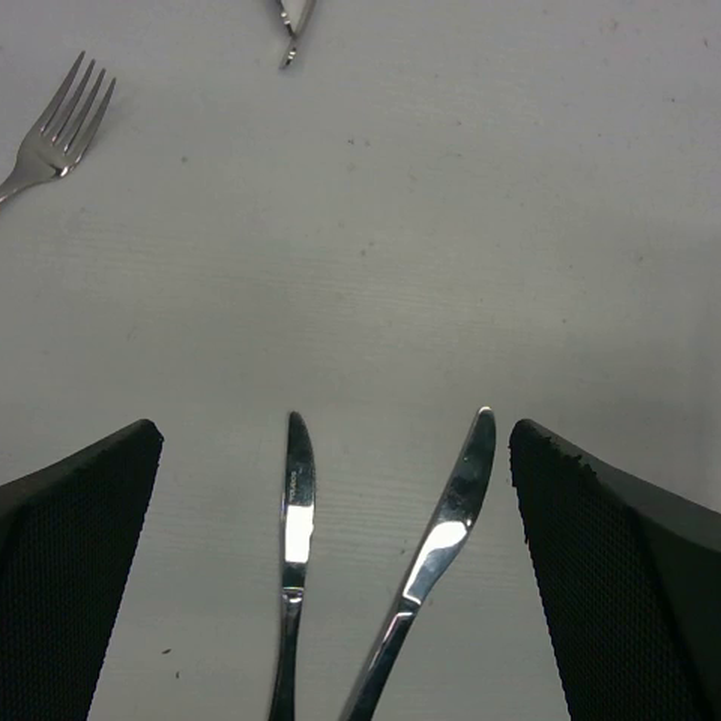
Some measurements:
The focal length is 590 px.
Q1. In a mirrored copy of the camera image, which side of the slanted knife at (448, 503) would the straight knife at (298, 526) appear on: right or left? Answer in JSON.
A1. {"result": "right"}

Q2. Switching this landscape shot to portrait by rotating it 90 degrees to the right, is the slanted knife at (448, 503) below or above the straight knife at (298, 526)? Answer in JSON.
A2. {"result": "below"}

